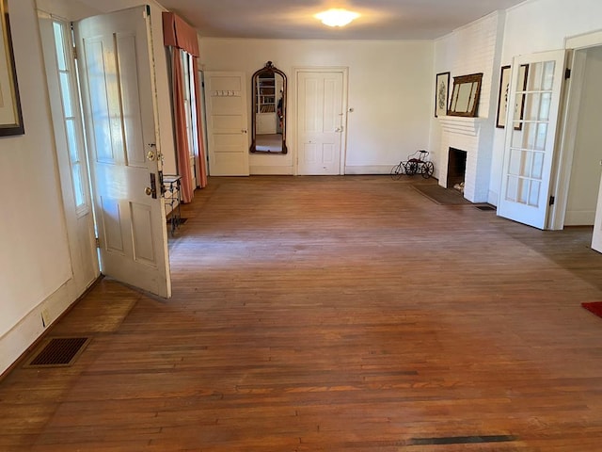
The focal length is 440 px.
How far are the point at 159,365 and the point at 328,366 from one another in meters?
1.03

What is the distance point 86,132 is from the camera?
11.9 ft

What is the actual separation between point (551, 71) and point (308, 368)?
4.71 meters

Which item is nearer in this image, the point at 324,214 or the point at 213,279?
the point at 213,279

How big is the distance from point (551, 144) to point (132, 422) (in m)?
5.26

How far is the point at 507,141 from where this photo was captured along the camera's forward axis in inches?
232

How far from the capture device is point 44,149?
10.0 ft

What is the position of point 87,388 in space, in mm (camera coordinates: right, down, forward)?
(-1202, 911, 2447)

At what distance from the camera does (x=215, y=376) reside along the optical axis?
100 inches

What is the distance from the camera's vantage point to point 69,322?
3.20 m

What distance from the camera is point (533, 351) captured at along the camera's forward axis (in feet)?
9.20

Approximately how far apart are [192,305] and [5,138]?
169 cm

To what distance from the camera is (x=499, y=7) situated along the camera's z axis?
19.6ft

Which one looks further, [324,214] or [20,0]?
[324,214]

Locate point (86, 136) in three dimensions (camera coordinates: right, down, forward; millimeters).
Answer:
(-1796, -751, 3643)

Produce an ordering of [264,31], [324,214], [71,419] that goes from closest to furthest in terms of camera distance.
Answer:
[71,419]
[324,214]
[264,31]

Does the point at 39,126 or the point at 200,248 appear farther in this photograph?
the point at 200,248

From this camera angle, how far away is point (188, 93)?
7789 millimetres

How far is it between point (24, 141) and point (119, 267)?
137cm

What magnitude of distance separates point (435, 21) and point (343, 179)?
11.3 feet

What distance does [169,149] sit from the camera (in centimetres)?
645

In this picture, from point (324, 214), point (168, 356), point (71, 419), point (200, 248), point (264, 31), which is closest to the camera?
point (71, 419)

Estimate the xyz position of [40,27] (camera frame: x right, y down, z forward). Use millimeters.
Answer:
(-1801, -1371, 3018)
